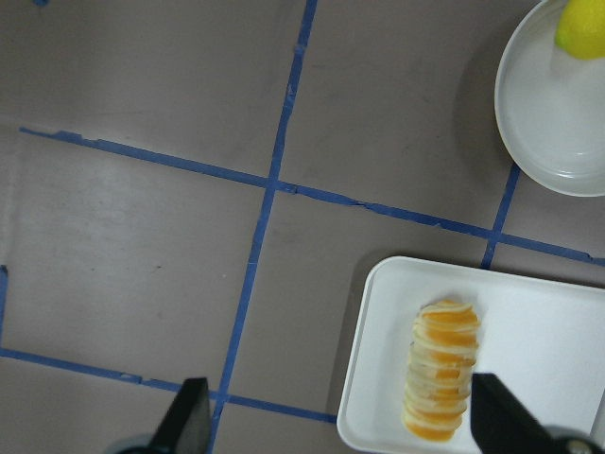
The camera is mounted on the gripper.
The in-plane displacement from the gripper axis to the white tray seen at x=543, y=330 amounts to 24cm right and 8cm down.
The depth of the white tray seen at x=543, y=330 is 47cm.
